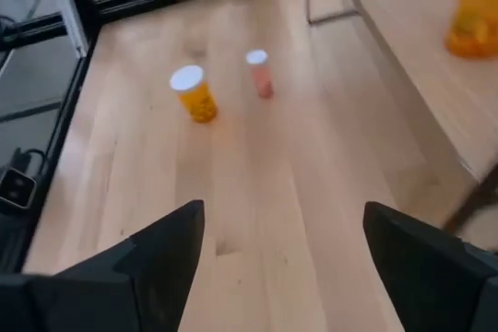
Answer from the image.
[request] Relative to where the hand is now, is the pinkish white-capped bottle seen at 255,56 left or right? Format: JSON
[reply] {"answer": "left"}
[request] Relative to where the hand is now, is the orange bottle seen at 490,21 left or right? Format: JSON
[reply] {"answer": "right"}
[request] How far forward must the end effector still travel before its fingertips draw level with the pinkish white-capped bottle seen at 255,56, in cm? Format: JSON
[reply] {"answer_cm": 29.5}
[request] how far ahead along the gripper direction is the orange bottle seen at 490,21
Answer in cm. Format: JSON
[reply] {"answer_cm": 9.2}
